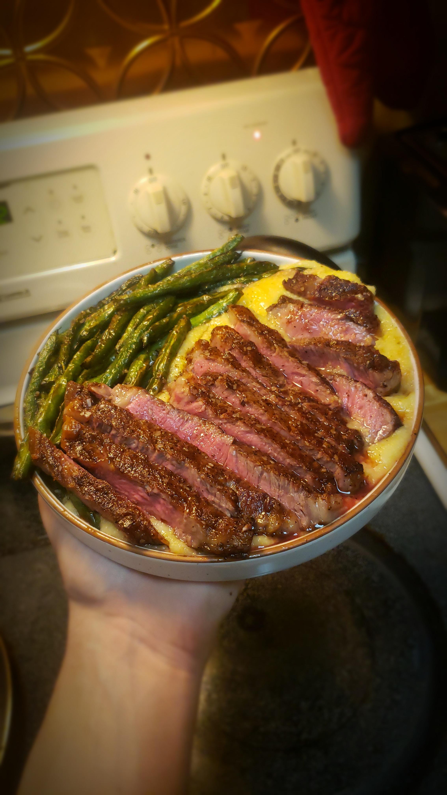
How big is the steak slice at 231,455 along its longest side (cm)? The object referred to as the steak slice at 231,455 is roughly 14.9 centimeters long.
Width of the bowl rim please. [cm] The physical width of the bowl rim comes out to 19.6 centimeters.
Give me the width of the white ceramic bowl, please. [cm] The span of the white ceramic bowl from edge to edge is 18.0 centimeters.
